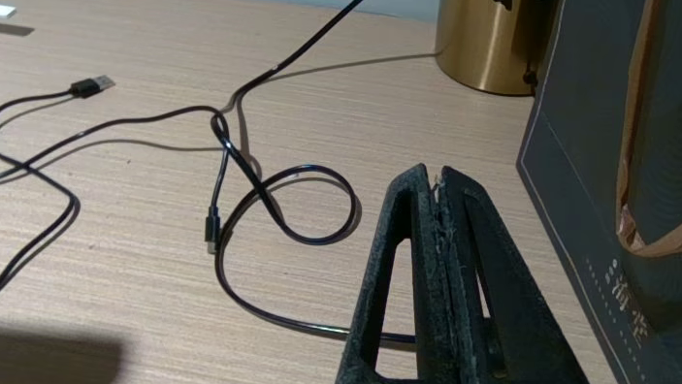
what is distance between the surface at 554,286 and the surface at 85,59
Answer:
413 millimetres
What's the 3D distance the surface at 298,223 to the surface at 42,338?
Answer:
154 millimetres
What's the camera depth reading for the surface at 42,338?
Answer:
329 millimetres
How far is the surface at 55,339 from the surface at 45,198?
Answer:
116 millimetres
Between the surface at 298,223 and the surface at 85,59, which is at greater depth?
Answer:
The surface at 85,59
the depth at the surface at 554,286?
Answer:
362 millimetres
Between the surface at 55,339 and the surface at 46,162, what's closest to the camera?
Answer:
The surface at 55,339
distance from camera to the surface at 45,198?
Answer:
410 millimetres
